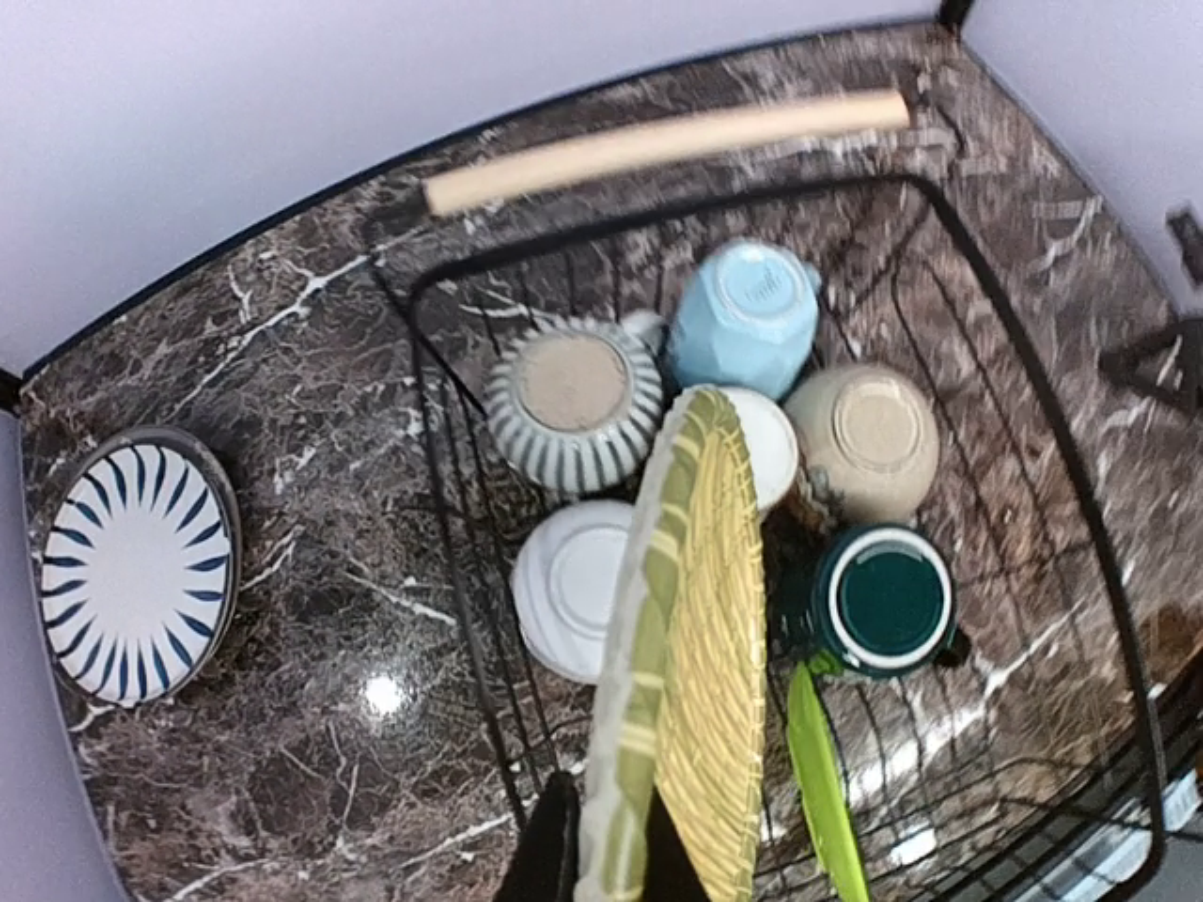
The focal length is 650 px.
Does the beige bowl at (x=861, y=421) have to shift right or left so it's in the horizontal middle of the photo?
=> left
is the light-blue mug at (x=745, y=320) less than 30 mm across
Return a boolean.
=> false
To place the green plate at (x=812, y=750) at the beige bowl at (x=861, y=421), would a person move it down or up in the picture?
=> up
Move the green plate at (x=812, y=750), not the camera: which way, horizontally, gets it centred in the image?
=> left
